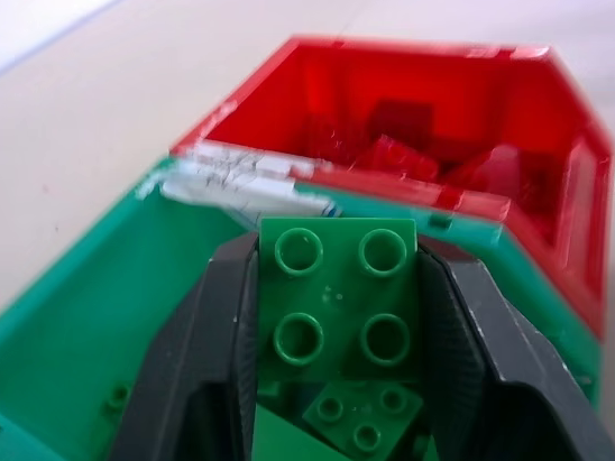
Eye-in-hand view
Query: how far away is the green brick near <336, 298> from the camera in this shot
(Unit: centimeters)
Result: approximately 8.9 centimeters
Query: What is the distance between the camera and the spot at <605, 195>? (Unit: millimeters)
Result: approximately 192 millimeters
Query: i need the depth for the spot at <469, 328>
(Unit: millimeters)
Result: approximately 65 millimeters
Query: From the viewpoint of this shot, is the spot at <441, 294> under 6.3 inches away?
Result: yes
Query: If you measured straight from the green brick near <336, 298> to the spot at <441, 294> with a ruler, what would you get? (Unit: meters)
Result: approximately 0.022 meters
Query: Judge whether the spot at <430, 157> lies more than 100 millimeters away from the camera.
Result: yes
